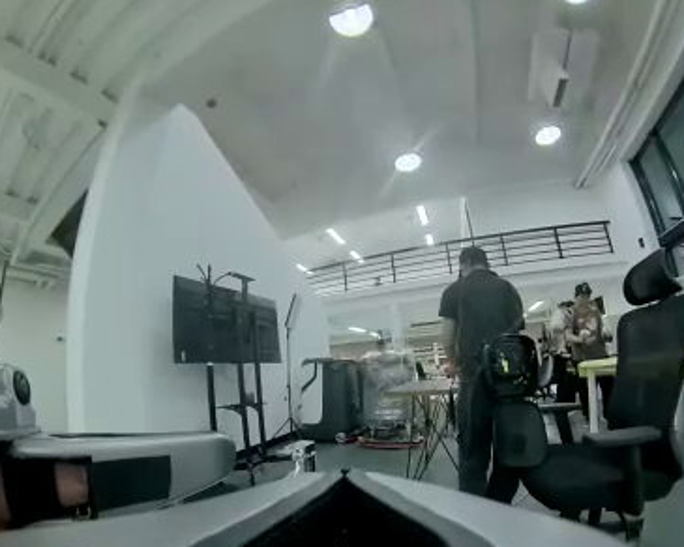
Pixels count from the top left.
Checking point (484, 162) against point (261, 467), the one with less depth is point (261, 467).
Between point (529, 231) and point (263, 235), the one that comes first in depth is point (263, 235).
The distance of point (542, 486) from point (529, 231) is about 5.89 m.
